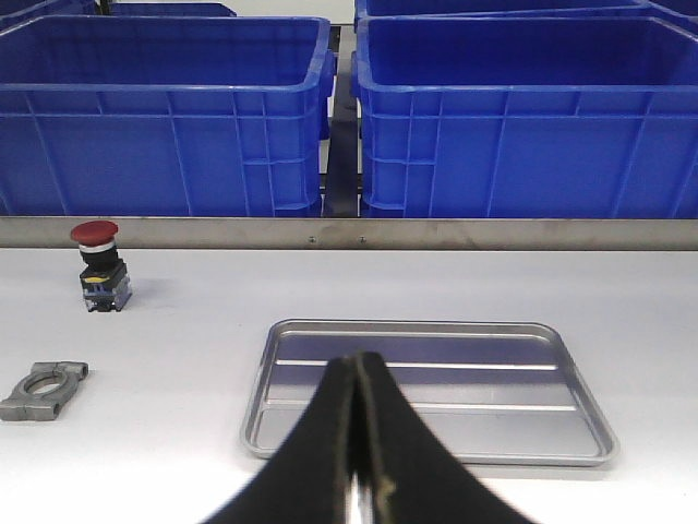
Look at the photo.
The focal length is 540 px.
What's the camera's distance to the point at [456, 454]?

33.6 cm

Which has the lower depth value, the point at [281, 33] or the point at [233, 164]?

The point at [233, 164]

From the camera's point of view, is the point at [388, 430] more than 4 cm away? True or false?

True

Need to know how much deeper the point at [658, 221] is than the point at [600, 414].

23.0 cm

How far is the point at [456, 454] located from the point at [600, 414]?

10.2 cm

